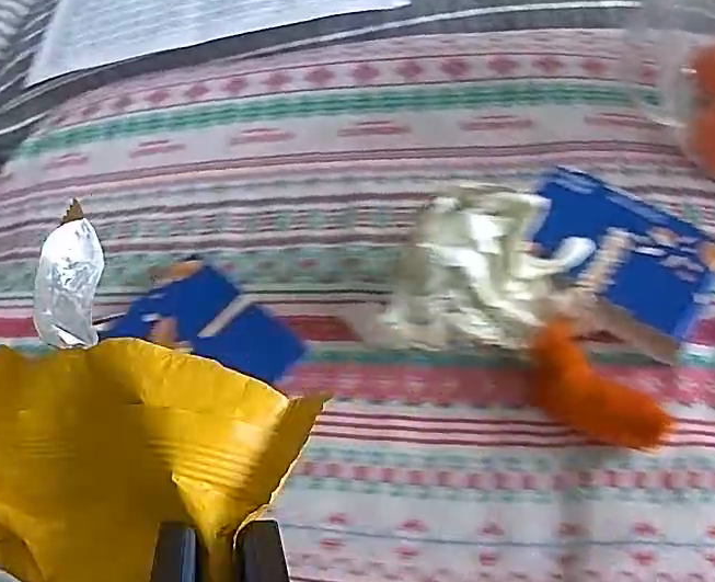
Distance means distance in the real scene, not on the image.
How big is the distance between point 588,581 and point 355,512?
94 millimetres

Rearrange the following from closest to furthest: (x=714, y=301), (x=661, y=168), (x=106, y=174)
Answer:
(x=714, y=301)
(x=661, y=168)
(x=106, y=174)

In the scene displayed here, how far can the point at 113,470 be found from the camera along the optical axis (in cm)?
13.3

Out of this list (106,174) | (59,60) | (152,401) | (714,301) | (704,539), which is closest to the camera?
(152,401)

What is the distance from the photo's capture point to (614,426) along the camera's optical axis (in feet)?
0.765

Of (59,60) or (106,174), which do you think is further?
(59,60)

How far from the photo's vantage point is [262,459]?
0.133m

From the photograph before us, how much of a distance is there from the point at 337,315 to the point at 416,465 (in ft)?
0.274

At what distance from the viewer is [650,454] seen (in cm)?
23.9

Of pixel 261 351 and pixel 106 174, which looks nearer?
pixel 261 351

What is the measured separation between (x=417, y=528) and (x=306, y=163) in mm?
217

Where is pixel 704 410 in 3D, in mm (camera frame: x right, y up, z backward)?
(143, -43, -246)

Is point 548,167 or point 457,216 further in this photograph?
point 548,167

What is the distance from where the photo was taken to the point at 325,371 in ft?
0.964

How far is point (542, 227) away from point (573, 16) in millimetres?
206

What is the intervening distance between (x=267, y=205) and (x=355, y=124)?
7.6cm

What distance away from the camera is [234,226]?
360 millimetres

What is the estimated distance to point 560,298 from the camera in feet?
0.878

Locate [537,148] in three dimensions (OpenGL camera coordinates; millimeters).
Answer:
(99, 77, -353)

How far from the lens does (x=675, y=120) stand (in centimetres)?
32.4

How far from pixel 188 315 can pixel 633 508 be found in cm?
20.8

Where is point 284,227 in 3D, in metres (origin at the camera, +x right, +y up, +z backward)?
(-0.038, 0.033, -0.353)

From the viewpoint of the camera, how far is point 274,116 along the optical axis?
0.408 meters
